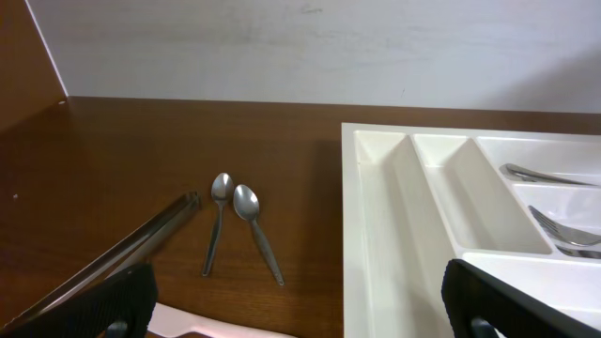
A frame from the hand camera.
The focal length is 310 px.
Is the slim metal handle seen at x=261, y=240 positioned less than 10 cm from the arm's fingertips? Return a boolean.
false

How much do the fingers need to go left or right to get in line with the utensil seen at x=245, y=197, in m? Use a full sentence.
The TCP must translate sideways to align with the utensil seen at x=245, y=197, by 0.064 m to the left.

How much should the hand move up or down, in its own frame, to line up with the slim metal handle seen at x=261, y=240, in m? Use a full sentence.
The up/down move of the end effector in its own frame that lines it up with the slim metal handle seen at x=261, y=240 is 0.137 m down.

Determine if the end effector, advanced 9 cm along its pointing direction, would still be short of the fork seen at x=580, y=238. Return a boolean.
true

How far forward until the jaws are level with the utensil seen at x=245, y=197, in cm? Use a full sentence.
Looking down the gripper's axis, the fingertips are behind the utensil seen at x=245, y=197 by 22.7 cm.

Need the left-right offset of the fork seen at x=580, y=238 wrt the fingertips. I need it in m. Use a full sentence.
Lining my fingers up with the fork seen at x=580, y=238 takes a sideways move of 0.297 m to the right.

